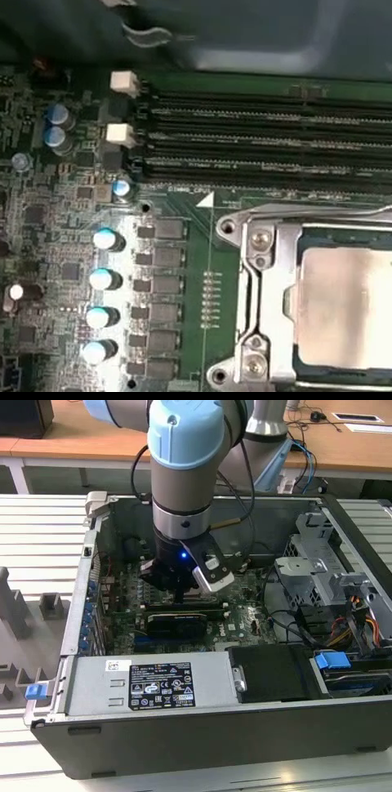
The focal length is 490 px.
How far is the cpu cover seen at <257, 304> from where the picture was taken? Maybe 17.3 cm.
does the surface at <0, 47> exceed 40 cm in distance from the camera Nope.
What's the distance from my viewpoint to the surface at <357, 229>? It's about 17.7 cm away.
